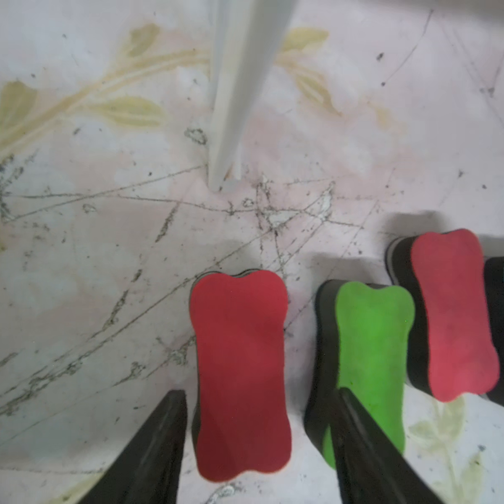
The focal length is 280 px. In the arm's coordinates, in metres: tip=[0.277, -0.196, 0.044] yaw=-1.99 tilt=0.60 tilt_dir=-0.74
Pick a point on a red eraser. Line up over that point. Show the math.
Red eraser: pixel (242, 439)
Spot straight below the gripper: (252, 393)
Error right in the picture ≈ -0.004 m
Error up in the picture ≈ -0.016 m
Picture right, in the arm's axes = (cos(yaw), sin(yaw)) = (cos(-1.99), sin(-1.99)) = (-0.407, -0.913)
Picture up, in the arm's axes = (-sin(yaw), cos(yaw)) = (0.913, -0.407)
Move = error right · picture right + error up · picture up = -0.004 · (-0.407, -0.913) + (-0.016) · (0.913, -0.407) = (-0.013, 0.010) m
Goal = tip + move = (0.277, -0.196) + (-0.013, 0.010) = (0.264, -0.186) m
Distance to move = √((-0.013)² + 0.010²) = 0.016 m
Lined up already (within 0.02 m)? 0.016 < 0.02, so yes
